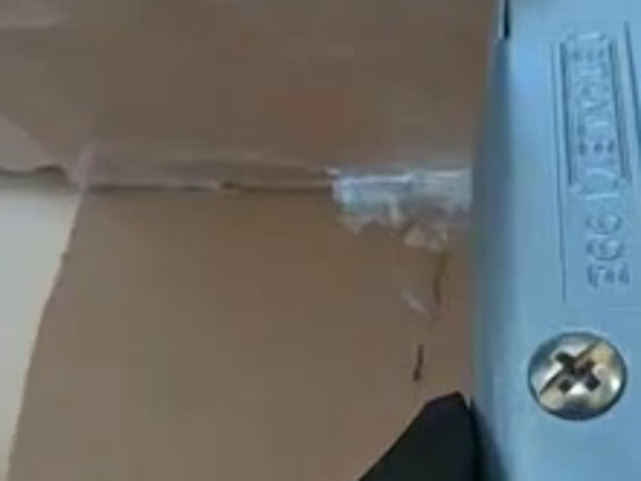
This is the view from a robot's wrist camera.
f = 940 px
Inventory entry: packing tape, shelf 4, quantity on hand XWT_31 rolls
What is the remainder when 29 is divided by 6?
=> The remainder is 5.
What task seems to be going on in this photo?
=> Cutting open a taped box
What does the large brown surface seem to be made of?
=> It seems to be made of cardboard.
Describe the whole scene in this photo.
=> A close-up shows a brown cardboard surface with a seam, some torn clear tape and a few small cuts. On the right is a light blue-grey tool body with raised lettering and a cross-head screw. A dark pointed shape pokes in at the bottom, and a pale surface shows at the left.
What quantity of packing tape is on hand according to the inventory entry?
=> XWT_31 rolls
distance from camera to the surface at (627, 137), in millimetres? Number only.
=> 103
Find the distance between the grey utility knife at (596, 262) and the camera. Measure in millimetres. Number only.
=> 94
